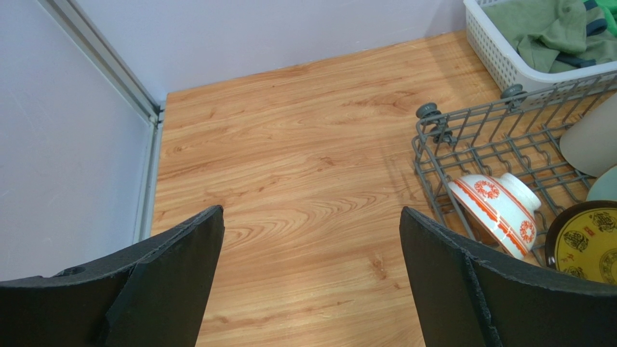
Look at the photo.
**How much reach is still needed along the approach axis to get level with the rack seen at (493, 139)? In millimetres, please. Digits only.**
275

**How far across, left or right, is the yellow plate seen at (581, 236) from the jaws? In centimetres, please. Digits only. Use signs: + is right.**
+28.5

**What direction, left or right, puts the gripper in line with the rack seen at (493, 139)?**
right

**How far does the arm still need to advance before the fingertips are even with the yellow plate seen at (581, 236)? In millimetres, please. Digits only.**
83

